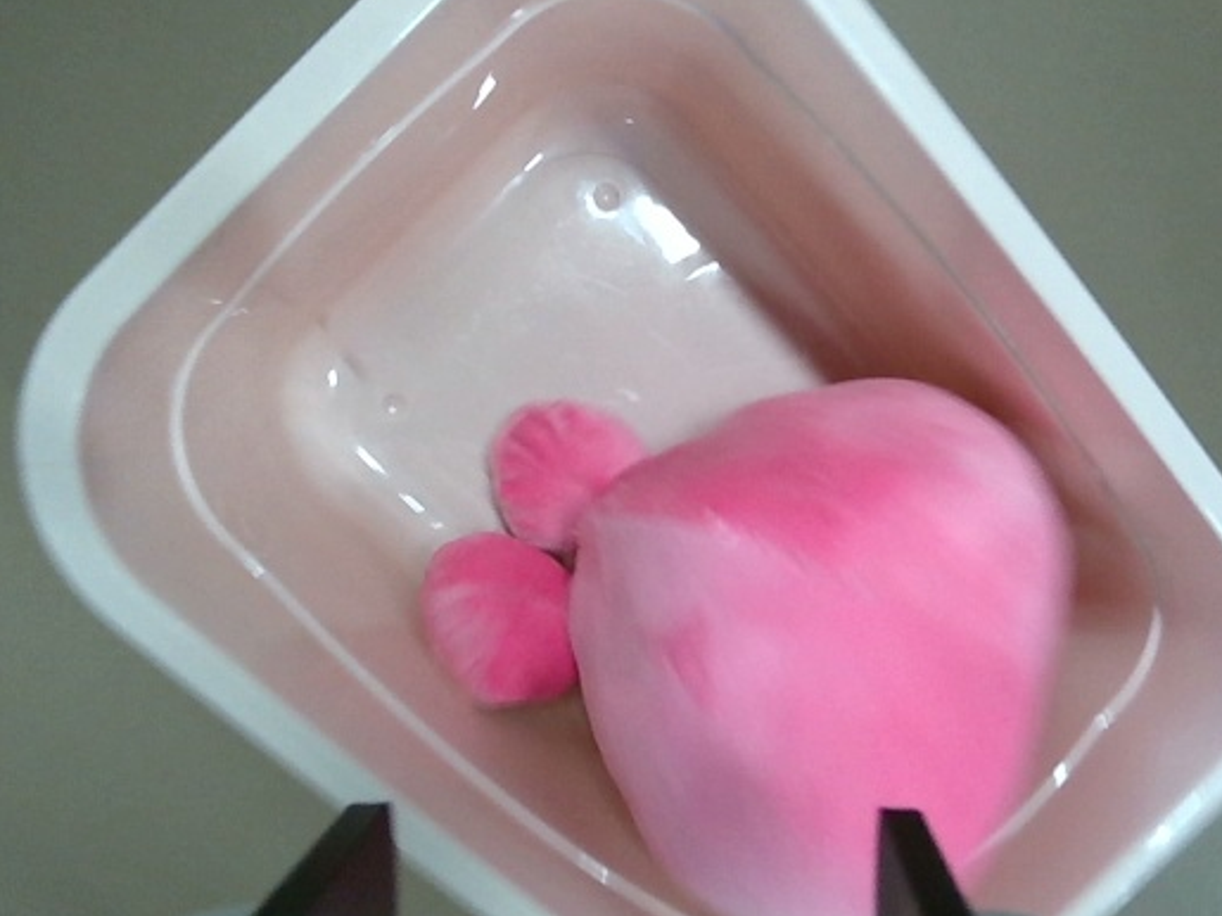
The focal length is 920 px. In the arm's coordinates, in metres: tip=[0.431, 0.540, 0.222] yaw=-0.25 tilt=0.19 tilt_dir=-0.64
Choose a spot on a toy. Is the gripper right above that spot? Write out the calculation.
Toy: at (803, 608)
Going straight down, the gripper lands at: (600, 641)
Gap right in the picture ~ 0.054 m
Gap up in the picture ~ 0.015 m
Picture right, in the arm's axes = (cos(yaw), sin(yaw)) = (cos(-0.25), sin(-0.25)) = (0.969, -0.247)
Picture up, in the arm's axes = (-sin(yaw), cos(yaw)) = (0.247, 0.969)
Move = gap right * picture right + gap up * picture up = 0.054 * (0.969, -0.247) + 0.015 * (0.247, 0.969) = (0.056, 0.001) m
Target = tip + move = (0.431, 0.540) + (0.056, 0.001) = (0.487, 0.541) m
Length of the move = sqrt(0.056**2 + 0.001**2) = 0.056 m
Lined up (within 0.02 m)? 0.056 >= 0.02, so no
